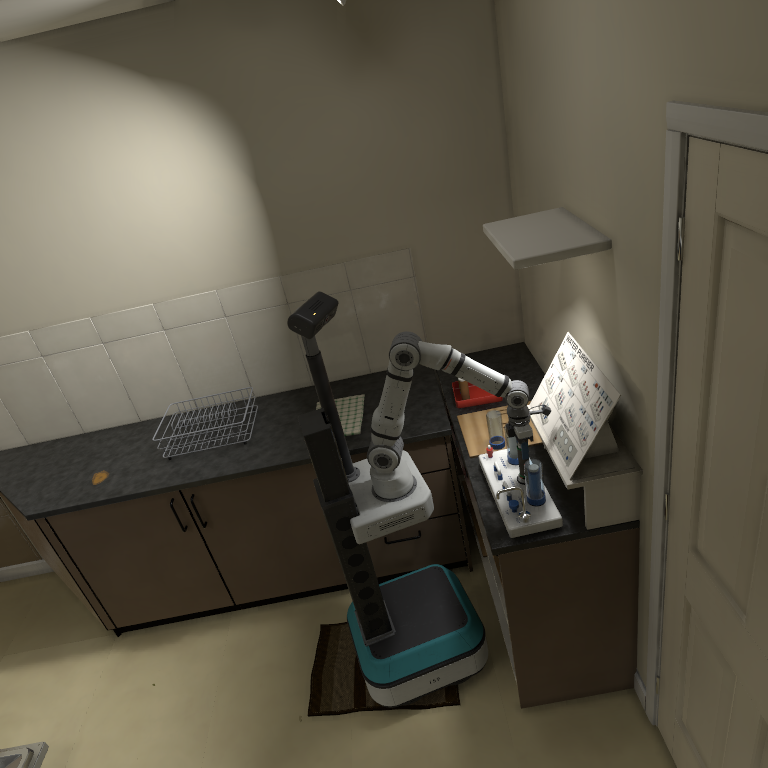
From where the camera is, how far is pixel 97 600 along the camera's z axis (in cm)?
277.6

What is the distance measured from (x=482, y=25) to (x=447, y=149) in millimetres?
462

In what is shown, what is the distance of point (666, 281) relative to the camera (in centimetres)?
128.9

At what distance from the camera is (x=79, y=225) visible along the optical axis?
2.528 m

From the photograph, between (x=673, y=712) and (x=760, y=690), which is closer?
(x=760, y=690)

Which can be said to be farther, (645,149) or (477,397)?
(477,397)

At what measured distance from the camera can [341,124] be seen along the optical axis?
2.401 metres

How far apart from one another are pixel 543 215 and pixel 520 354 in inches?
40.91

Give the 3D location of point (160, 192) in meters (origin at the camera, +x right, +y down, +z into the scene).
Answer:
(-0.948, -0.812, 2.484)

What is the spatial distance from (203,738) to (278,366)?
5.358ft

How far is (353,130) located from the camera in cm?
241.5

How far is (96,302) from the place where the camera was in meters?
2.699

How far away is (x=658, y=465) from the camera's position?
154.4 cm

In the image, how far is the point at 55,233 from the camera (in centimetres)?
253.8

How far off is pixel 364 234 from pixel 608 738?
2.194 m

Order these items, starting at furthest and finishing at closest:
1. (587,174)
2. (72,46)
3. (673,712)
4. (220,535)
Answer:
(220,535) > (72,46) > (673,712) > (587,174)

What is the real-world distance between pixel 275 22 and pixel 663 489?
6.944ft

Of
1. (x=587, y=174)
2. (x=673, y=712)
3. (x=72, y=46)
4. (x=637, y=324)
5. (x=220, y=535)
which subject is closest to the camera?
(x=637, y=324)

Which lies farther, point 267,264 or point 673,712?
point 267,264

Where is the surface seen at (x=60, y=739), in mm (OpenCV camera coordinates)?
(-1387, 1524, 2510)

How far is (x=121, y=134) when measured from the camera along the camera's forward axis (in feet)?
7.763

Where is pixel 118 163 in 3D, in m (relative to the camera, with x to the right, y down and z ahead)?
(-1.097, -0.911, 2.418)

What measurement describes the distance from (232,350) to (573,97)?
1869 mm
